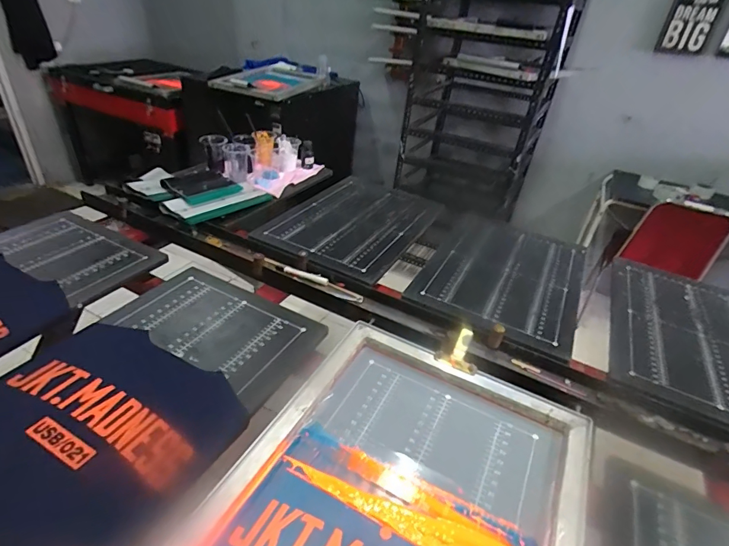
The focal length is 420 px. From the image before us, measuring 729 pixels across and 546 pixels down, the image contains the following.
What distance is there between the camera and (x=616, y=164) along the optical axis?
2.091m

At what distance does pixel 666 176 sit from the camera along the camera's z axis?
2024 mm

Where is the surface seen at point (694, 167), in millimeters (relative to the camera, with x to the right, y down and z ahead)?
(1540, -494, 1946)

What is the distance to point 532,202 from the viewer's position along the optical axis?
7.438ft

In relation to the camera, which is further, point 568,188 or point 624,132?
point 568,188

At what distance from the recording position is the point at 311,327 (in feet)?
2.920

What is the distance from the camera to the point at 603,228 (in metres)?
2.176

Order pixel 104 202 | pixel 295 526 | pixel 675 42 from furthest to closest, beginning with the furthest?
pixel 675 42, pixel 104 202, pixel 295 526

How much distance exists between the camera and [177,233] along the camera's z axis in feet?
3.575

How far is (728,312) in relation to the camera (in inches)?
42.05

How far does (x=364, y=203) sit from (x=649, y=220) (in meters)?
1.250

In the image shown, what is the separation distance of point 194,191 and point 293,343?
563mm

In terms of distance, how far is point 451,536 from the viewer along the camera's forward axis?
1.868 ft

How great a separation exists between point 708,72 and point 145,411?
2360 millimetres

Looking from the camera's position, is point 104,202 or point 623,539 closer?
point 623,539

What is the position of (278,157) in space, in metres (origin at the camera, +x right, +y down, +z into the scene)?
(-0.305, -0.411, 1.485)

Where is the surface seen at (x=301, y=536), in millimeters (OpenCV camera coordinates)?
(-83, 348, 551)

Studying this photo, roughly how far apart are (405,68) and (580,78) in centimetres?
89.1

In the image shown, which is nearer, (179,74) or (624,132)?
(624,132)

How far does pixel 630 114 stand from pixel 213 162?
185.1 cm

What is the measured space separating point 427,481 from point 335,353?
0.271m

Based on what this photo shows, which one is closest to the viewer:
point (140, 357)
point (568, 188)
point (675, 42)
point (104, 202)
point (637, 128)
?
point (140, 357)

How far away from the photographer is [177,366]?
757 mm
